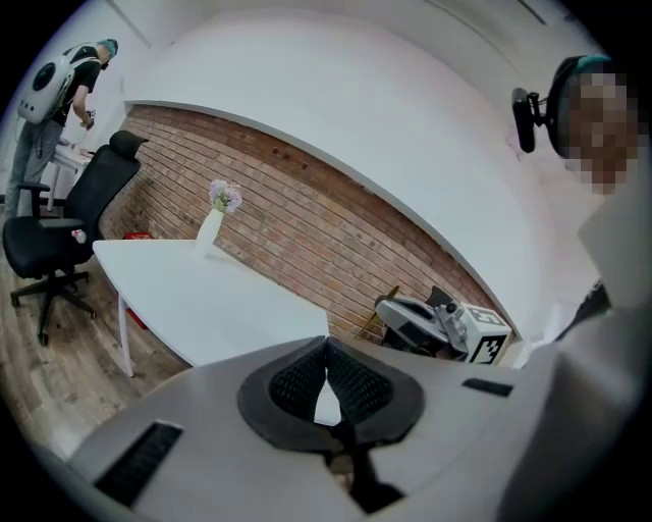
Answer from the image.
> Work out how far the spot at pixel [378, 294] is from the camera's viewpoint. (in centimetres) Number only.
86.4
> distance camera the spot at pixel [242, 312]
(in centimetres) Number only.
44.0
> What is the Euclidean distance between the spot at pixel [417, 280] and the spot at pixel [423, 269], in centimetres? Number only.
8.1
> Let me know whether the spot at pixel [391, 320] is farther from the camera than 7.6 cm.
yes
> Tell me by how much the spot at pixel [423, 269] is farther from the camera than the spot at pixel [405, 157]. (in centimetres) Number only.
21.9
> what depth is the spot at pixel [236, 134] at
(in centimetres) Number only.
69.4
> how far away is the spot at pixel [417, 280] from the camera in this shot
(in centimetres) Number only.
87.5
